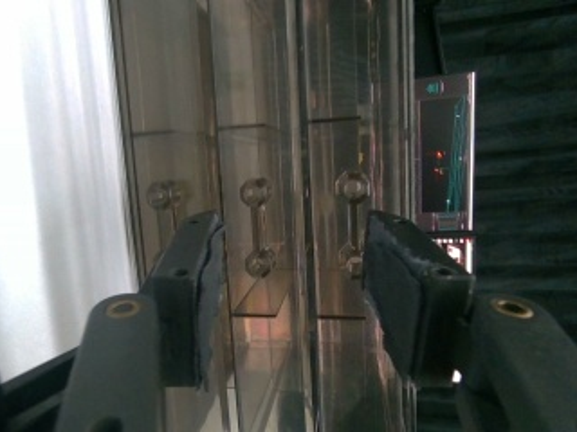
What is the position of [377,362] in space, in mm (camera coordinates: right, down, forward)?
(30, 51, 137)

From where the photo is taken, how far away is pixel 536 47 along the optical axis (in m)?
2.080

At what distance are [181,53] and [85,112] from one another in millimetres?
38

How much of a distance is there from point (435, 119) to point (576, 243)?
3.858ft

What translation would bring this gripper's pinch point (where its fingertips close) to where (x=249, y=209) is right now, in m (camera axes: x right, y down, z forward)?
(-0.014, -0.009, 0.023)

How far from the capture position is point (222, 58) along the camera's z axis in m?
0.130

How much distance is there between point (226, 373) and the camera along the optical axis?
151 mm

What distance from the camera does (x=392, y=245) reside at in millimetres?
87

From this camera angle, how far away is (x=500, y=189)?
2.176 m

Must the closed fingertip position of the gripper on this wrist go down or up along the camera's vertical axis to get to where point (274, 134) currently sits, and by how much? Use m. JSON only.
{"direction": "up", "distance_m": 0.033}

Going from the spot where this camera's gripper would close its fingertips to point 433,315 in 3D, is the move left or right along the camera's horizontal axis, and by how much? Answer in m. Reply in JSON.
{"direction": "right", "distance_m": 0.025}

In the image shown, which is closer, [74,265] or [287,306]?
[74,265]

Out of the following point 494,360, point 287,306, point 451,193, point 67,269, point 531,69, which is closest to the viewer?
point 494,360

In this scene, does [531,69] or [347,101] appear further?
[531,69]

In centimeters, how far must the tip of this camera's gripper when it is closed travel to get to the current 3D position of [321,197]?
2.2

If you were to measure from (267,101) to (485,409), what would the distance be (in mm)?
101

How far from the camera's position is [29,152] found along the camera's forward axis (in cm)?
10.2

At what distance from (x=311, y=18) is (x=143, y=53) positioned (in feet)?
0.199

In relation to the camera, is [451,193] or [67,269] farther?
[451,193]

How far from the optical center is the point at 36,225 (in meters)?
0.104

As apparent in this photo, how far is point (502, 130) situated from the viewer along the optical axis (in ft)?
7.011

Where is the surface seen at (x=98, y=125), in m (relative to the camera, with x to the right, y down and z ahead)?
(-0.066, -0.032, 0.131)

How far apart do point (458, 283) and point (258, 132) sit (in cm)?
8.2

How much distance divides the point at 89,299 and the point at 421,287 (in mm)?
105

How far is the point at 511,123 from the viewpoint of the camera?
213.0cm

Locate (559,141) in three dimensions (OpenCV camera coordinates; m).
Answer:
(1.398, -0.388, 2.126)

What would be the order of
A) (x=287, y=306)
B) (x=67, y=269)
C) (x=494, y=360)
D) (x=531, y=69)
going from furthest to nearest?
1. (x=531, y=69)
2. (x=287, y=306)
3. (x=67, y=269)
4. (x=494, y=360)
